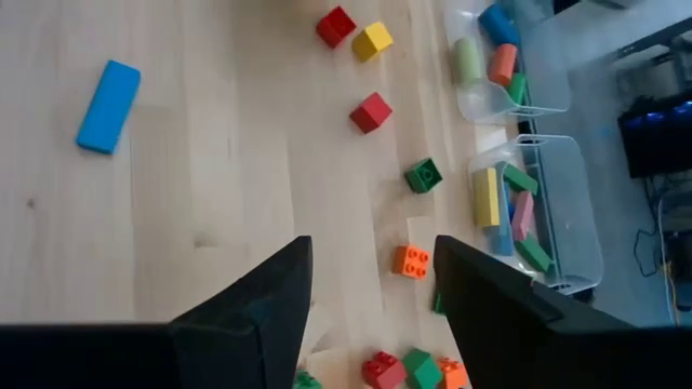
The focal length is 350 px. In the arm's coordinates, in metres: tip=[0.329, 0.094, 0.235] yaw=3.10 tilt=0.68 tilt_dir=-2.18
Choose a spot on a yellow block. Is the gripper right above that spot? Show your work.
Yellow block: pixel (373, 41)
Spot straight below the gripper: (250, 262)
Error right in the image ≈ 0.119 m
Error up in the image ≈ 0.250 m
Image right, in the arm's axes = (cos(yaw), sin(yaw)) = (cos(3.10), sin(3.10)) = (-0.999, 0.042)
Image up, in the arm's axes = (-sin(yaw), cos(yaw)) = (-0.042, -0.999)
Move = error right × image right + error up × image up = 0.119 × (-0.999, 0.042) + 0.250 × (-0.042, -0.999) = (-0.129, -0.245) m
Target = tip + move = (0.329, 0.094) + (-0.129, -0.245) = (0.200, -0.151) m
Length of the move = √((-0.129)² + (-0.245)²) = 0.277 m
Lined up (within 0.02 m)? 0.277 ≥ 0.02, so no
